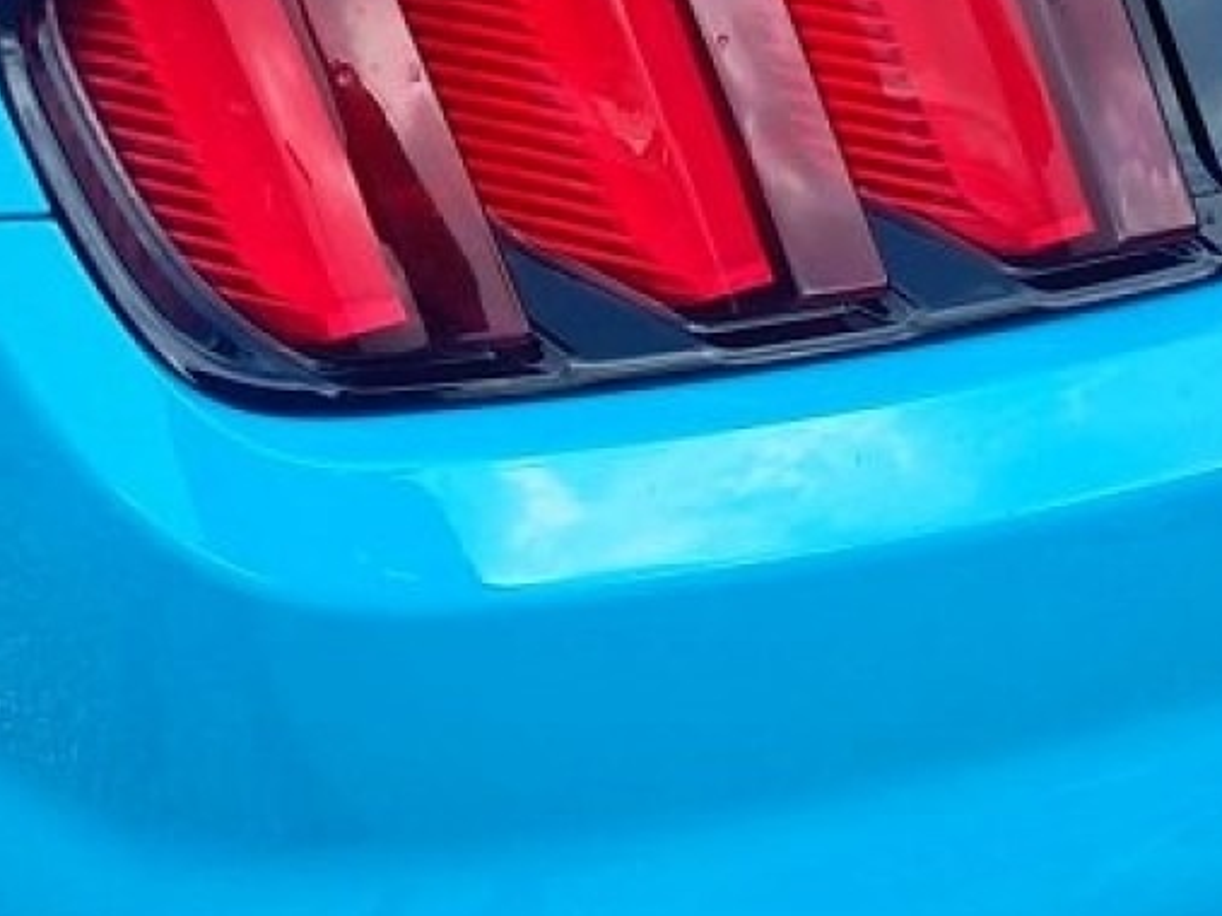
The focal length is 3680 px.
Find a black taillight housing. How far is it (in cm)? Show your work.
Position in the image: (603, 56)
Edges: (22, 97), (1136, 27)
Span in pixels = √((1136 − 22)² + (97 − 27)²) = 1116 px
Physical span ≈ 38.2 cm
Depth = focal length × physical span ÷ span in pixels = 3680 × 38.2 ÷ 1116 = 126.0 cm
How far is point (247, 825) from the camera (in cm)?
130.0
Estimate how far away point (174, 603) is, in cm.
124.6
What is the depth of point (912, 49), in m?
1.271
